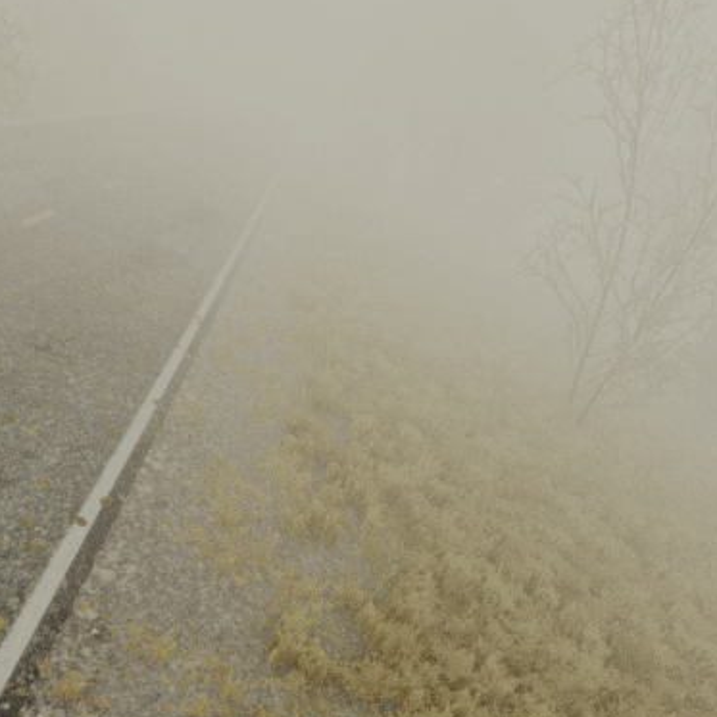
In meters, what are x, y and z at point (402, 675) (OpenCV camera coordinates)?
(0.47, 3.33, 6.06)

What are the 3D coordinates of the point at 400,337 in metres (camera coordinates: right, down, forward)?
(1.24, -0.49, 17.53)

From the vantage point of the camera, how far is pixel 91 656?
517 cm

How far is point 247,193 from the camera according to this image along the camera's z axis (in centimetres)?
2547

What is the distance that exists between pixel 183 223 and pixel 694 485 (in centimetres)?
1601

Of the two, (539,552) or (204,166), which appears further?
(204,166)

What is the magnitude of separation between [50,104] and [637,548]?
25326 mm

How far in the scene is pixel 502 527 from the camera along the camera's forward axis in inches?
371

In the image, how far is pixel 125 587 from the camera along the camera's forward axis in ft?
19.6

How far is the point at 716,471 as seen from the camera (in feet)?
61.1

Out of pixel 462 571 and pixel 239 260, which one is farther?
pixel 239 260

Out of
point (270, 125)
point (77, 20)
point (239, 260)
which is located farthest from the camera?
point (270, 125)

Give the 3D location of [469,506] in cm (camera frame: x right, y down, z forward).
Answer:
(183, 244, 967)

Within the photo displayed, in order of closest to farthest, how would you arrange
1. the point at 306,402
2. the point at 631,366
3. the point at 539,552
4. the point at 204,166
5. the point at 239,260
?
the point at 539,552 → the point at 306,402 → the point at 631,366 → the point at 239,260 → the point at 204,166

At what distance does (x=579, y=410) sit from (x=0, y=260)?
15.1 metres

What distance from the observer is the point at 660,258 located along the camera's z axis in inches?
633

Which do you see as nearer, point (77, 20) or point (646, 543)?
point (646, 543)

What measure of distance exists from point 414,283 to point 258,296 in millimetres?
10029

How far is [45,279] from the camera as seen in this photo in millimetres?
10863

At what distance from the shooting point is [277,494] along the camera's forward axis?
27.6 feet

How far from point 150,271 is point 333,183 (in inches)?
976
